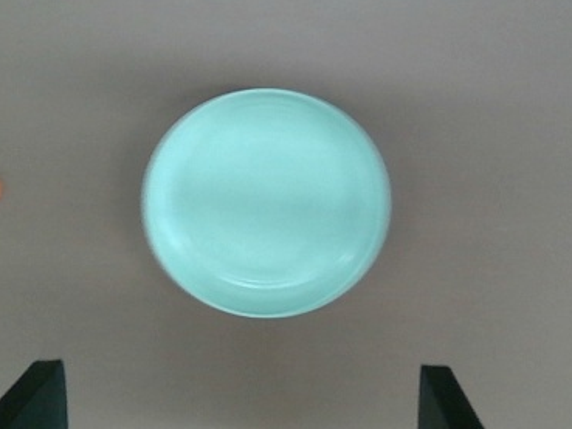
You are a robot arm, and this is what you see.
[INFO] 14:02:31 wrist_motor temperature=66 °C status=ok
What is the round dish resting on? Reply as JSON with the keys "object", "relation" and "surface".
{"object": "round dish", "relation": "on", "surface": "plain greyish surface"}
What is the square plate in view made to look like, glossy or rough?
It's round, not square, and looks glossy.
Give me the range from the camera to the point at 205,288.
Roughly 0.523 m from the viewpoint.
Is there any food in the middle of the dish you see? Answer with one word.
No
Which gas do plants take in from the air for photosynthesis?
Carbon dioxide
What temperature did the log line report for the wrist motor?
66 °C
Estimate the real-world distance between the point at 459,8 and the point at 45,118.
Best guess: 0.348 m.
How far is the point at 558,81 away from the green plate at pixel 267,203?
About 0.262 m.
